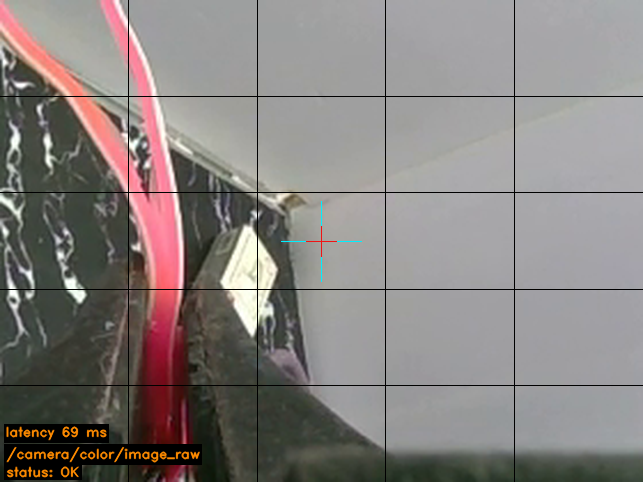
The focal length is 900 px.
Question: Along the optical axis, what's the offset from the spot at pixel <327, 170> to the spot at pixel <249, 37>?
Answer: -21.8 cm.

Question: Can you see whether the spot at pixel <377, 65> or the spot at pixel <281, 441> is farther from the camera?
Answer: The spot at pixel <377, 65>.

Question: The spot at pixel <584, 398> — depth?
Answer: 80.9 cm.

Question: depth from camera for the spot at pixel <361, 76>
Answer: 81.2 cm.

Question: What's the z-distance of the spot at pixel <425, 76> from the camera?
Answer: 82.8 cm.

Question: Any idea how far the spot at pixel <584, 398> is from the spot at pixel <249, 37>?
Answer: 41.3 cm.

